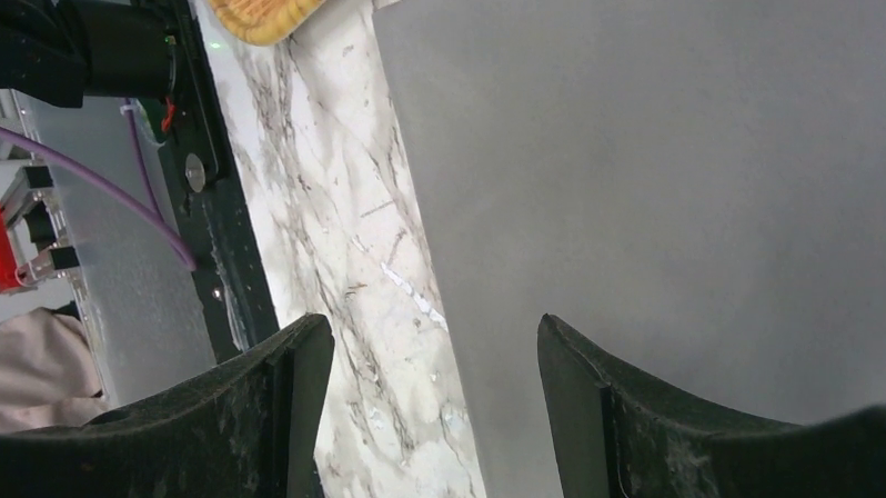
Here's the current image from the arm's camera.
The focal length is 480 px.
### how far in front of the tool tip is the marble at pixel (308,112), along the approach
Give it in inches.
6.6 in

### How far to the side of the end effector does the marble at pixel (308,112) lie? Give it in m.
0.078 m left

